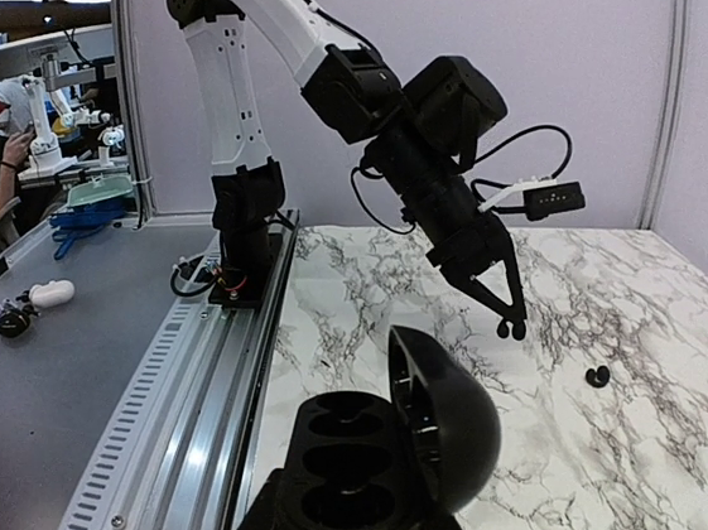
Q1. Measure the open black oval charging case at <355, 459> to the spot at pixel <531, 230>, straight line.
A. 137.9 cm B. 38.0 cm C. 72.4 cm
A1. C.

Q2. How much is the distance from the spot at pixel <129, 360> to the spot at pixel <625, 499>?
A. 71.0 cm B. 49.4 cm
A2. B.

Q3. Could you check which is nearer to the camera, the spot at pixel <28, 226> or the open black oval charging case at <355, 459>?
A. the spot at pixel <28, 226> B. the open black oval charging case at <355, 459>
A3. B.

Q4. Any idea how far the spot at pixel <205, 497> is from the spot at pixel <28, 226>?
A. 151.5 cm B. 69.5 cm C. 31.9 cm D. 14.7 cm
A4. A.

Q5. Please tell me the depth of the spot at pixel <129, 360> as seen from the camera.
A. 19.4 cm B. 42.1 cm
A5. B.

